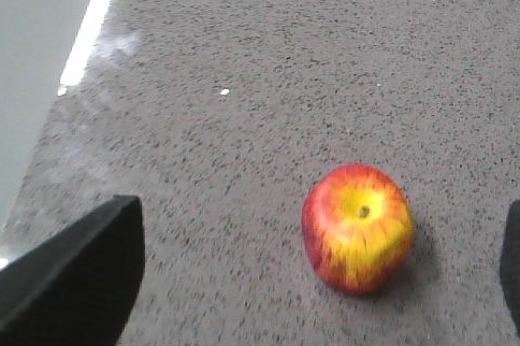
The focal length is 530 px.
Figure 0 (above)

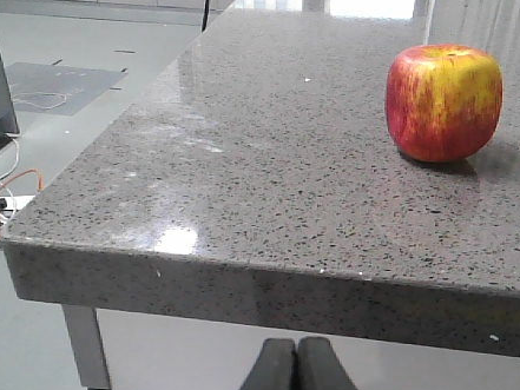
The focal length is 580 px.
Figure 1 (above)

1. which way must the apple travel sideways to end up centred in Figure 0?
left
